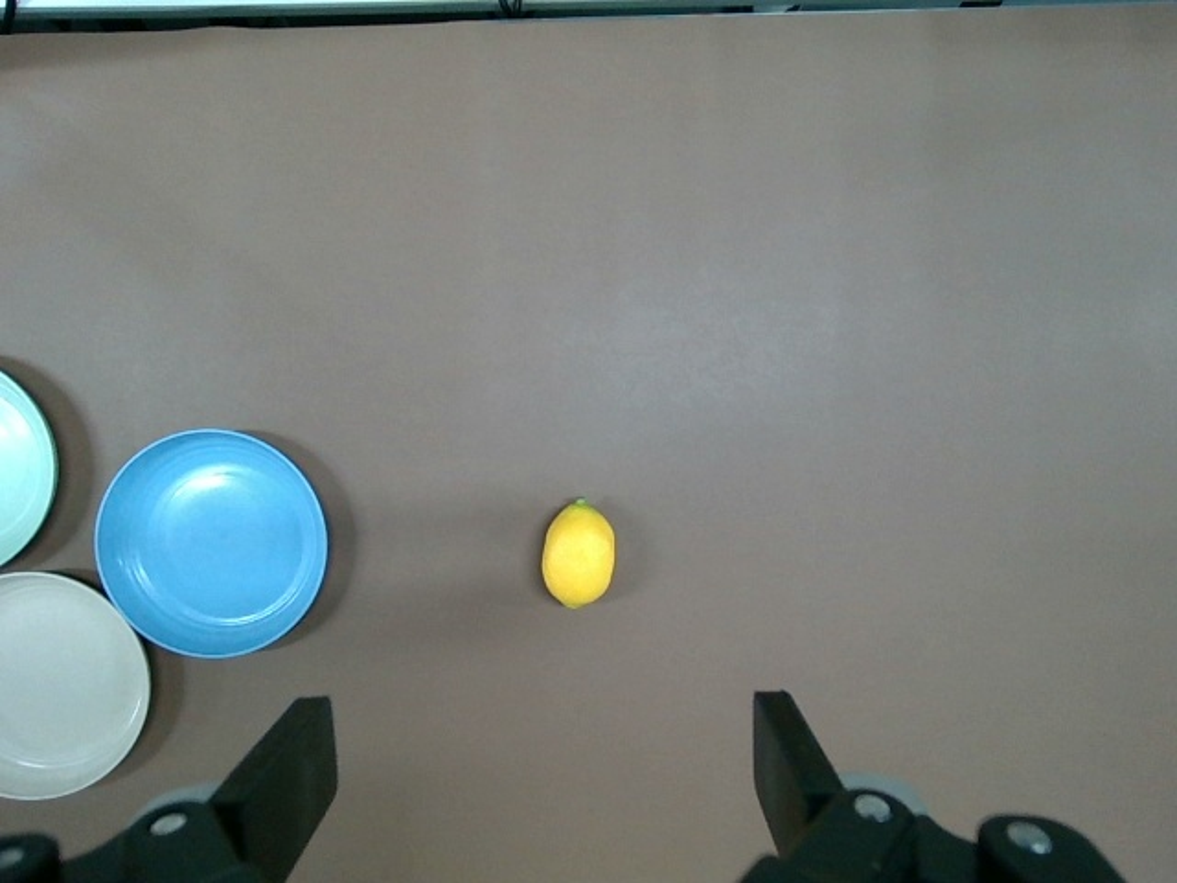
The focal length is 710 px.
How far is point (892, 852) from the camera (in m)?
0.095
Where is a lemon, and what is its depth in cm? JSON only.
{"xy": [578, 543], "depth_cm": 57.7}
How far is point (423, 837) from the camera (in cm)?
64.7
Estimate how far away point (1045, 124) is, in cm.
62.2
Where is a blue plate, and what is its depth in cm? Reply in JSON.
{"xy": [210, 538], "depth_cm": 62.5}
